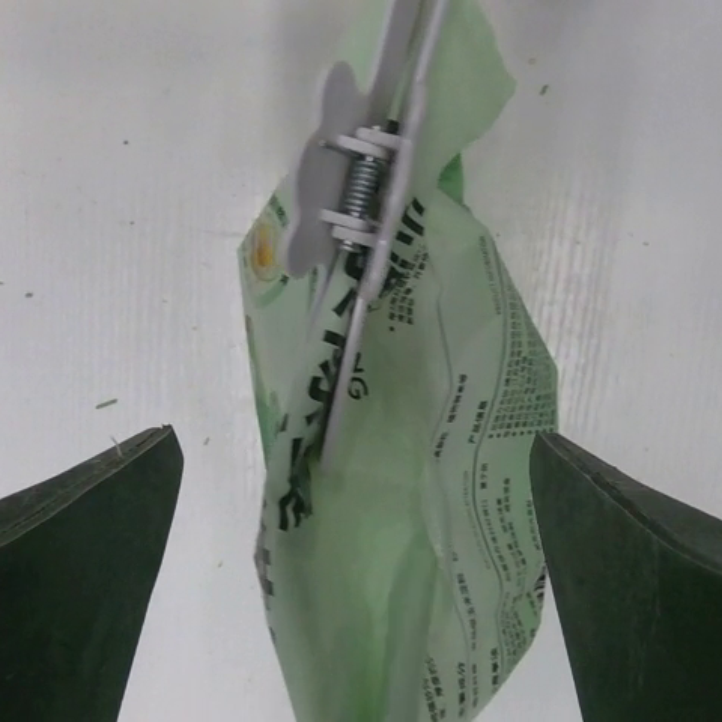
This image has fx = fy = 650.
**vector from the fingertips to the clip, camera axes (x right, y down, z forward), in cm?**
-0.1, -5.7, -0.8

